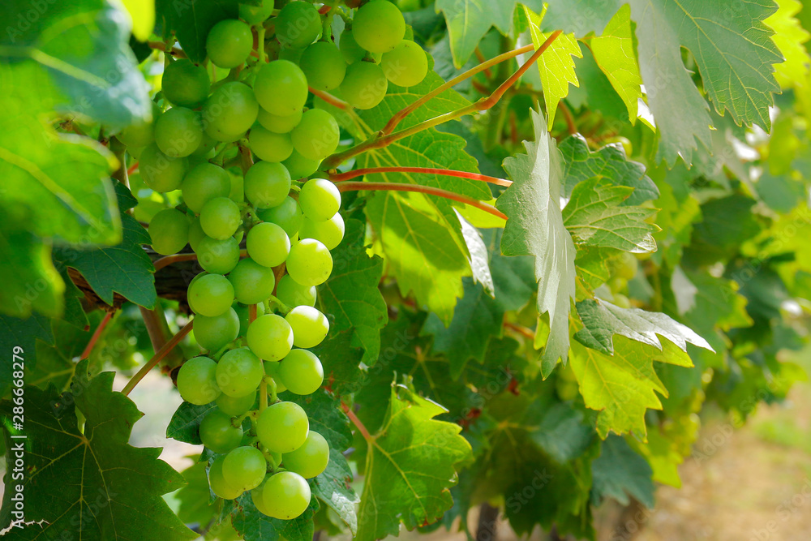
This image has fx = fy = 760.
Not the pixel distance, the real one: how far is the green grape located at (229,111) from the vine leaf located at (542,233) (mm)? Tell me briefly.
About 97mm, straight-line.

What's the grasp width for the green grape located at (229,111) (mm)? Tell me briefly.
Close to 16mm.

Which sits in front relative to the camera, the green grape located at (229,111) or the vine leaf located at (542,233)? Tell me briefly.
Going with the green grape.

